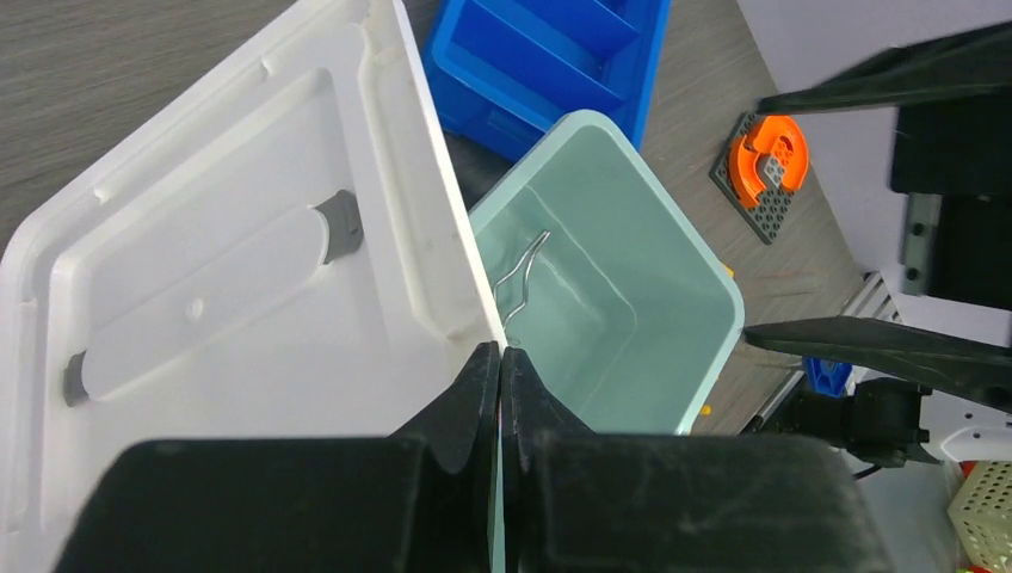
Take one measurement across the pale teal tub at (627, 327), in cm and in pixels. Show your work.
True size ~ 21.5 cm
Edges: (513, 167), (697, 412)
Size in the image = sqrt((697 - 513)**2 + (412 - 167)**2) = 306 px
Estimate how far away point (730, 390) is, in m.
0.598
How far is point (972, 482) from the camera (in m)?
0.807
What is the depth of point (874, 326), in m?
0.210
